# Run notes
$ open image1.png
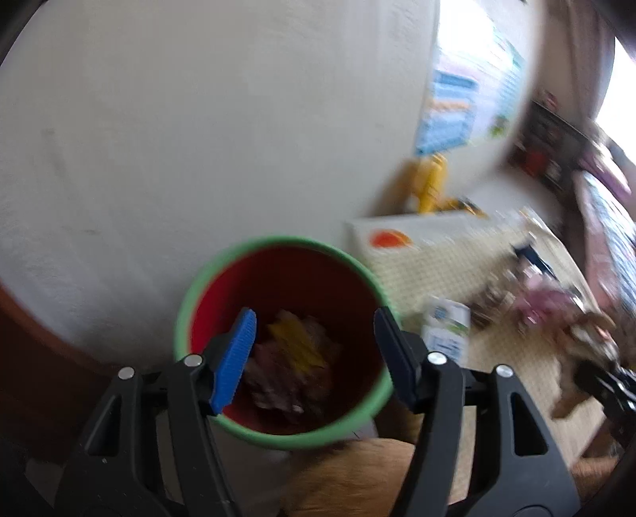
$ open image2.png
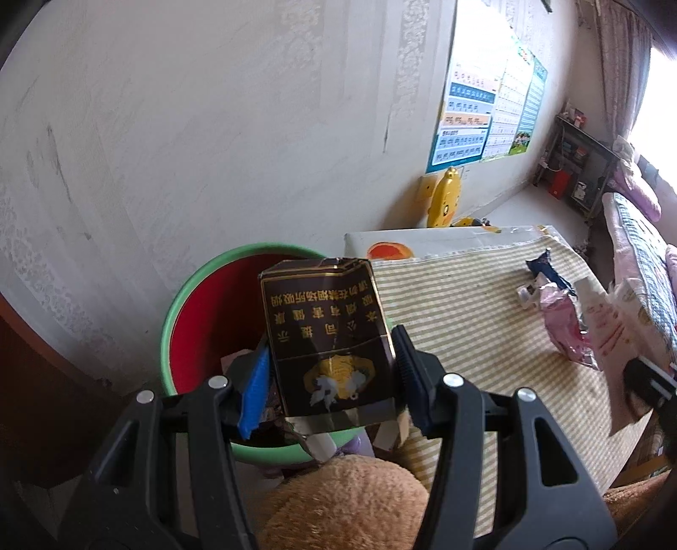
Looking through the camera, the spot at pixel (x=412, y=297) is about 0.312 meters away.
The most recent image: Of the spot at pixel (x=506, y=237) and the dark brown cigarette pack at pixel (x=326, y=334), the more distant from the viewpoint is the spot at pixel (x=506, y=237).
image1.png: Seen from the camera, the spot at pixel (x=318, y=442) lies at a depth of 0.158 meters.
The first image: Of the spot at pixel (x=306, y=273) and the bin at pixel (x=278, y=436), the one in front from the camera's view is the bin at pixel (x=278, y=436).
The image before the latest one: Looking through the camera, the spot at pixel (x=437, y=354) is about 0.076 meters away.
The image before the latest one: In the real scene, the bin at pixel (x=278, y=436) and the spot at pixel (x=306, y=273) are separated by 0.220 meters, point to point.
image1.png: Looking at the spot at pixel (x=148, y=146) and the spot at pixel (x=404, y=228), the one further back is the spot at pixel (x=404, y=228).
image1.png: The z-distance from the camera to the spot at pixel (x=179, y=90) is 0.230 meters.
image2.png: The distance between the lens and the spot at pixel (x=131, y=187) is 0.271 meters.
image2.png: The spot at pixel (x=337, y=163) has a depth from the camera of 0.486 meters.
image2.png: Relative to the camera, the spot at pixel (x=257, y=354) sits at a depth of 0.093 meters.
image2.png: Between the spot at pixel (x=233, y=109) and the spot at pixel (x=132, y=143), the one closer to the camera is the spot at pixel (x=132, y=143).
